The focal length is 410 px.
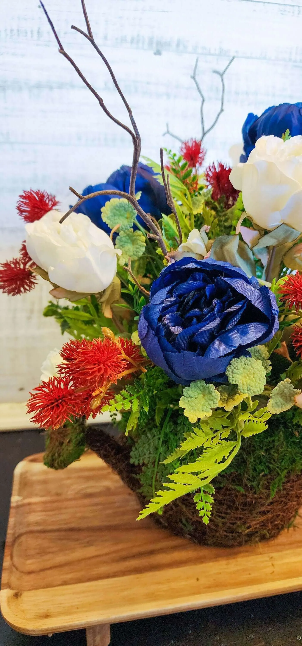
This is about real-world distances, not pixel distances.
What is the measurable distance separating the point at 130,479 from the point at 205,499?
0.46ft

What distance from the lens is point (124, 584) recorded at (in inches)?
17.1

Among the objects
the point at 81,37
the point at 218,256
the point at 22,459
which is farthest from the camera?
the point at 22,459

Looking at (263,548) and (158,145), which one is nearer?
(263,548)

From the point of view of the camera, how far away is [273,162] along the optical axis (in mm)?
268

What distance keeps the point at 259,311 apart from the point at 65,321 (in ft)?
0.91

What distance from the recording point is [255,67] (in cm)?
74

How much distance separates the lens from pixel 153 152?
29.3 inches

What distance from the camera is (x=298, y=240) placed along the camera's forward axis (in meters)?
0.33

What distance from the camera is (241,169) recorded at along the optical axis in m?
0.30

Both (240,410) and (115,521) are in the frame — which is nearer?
(240,410)

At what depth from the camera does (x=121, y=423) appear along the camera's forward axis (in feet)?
1.46

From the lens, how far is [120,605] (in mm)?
415

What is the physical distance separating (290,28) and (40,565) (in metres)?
0.91

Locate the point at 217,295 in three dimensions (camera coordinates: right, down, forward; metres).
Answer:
(0.04, -0.02, 0.27)

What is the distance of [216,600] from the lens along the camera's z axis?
424 mm

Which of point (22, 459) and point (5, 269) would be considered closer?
point (5, 269)

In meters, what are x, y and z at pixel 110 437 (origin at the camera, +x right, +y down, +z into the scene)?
(-0.05, 0.13, 0.47)

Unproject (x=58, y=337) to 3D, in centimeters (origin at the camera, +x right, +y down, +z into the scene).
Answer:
(-20, 3, 87)

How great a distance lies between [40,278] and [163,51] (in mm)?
446

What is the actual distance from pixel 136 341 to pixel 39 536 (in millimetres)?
319

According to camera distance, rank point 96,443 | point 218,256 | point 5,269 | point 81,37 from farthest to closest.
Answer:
1. point 81,37
2. point 96,443
3. point 5,269
4. point 218,256

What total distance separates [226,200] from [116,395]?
237 millimetres
